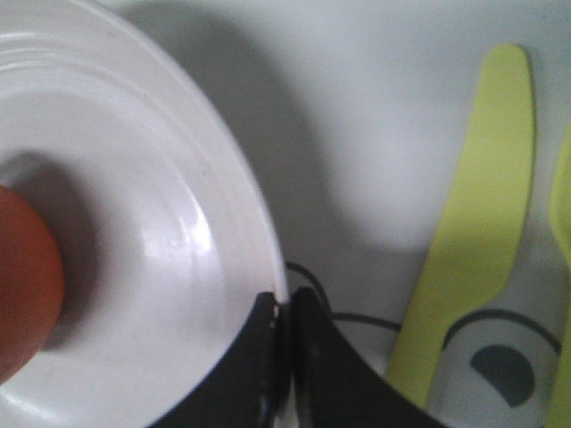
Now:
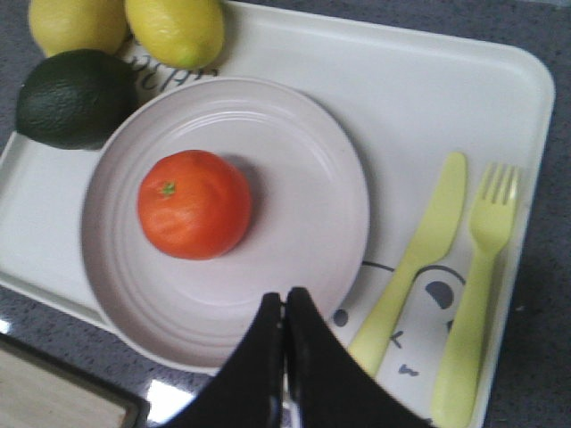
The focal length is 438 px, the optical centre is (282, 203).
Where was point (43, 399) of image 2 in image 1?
out of view
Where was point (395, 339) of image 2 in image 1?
out of view
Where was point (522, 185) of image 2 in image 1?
out of view
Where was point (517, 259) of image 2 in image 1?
out of view
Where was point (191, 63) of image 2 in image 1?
out of view
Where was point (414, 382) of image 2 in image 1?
out of view
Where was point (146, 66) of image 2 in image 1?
out of view
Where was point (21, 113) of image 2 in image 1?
out of view
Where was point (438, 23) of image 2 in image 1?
out of view
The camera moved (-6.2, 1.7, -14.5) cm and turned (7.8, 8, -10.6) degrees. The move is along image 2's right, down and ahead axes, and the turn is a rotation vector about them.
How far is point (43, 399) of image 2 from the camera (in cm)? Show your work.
Match in image 1: out of view, so can't triangulate
Estimated depth ≈ 28.6 cm
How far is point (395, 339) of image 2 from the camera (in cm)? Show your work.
Match in image 1: out of view, so can't triangulate
Estimated depth ≈ 26.3 cm
